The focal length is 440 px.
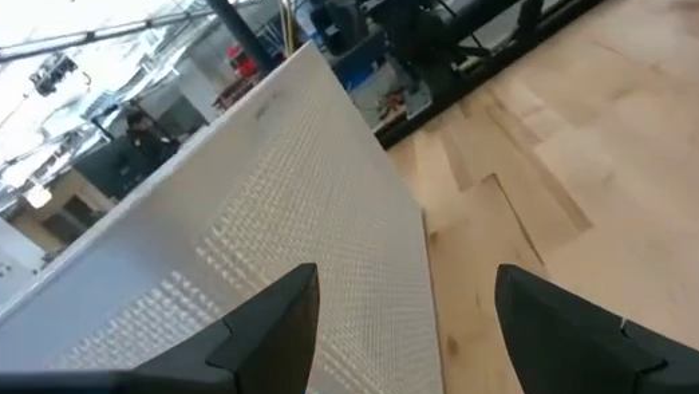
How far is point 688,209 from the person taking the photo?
0.276 metres

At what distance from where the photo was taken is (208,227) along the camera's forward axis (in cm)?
17.0

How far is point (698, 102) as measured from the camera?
341 mm

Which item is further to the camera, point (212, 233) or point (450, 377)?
point (450, 377)

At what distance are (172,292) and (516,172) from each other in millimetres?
374

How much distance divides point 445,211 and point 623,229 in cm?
19.6

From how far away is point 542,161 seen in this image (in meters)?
0.423

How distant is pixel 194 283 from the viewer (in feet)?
0.514

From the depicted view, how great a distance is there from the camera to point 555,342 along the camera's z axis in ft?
0.249

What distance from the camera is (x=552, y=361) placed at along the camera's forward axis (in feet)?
0.251

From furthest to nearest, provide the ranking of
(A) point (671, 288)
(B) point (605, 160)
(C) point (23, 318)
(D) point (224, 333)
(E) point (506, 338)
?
(B) point (605, 160)
(A) point (671, 288)
(C) point (23, 318)
(E) point (506, 338)
(D) point (224, 333)

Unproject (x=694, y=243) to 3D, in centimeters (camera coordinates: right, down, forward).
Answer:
(21.5, 2.9, 25.8)

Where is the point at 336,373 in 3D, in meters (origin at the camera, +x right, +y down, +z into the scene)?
(-0.006, 0.085, 0.207)

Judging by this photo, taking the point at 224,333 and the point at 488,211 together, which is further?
the point at 488,211

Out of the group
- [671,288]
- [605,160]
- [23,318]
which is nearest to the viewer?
[23,318]

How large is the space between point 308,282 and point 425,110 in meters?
0.650

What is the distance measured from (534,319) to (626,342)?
0.020m

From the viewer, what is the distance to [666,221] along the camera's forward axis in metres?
0.282

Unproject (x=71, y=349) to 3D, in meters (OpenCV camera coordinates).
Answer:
(-0.097, 0.053, 0.153)

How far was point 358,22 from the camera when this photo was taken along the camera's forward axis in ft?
1.859

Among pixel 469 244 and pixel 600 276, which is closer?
pixel 600 276

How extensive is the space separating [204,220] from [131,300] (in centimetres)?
3.7

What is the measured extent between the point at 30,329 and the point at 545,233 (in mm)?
335
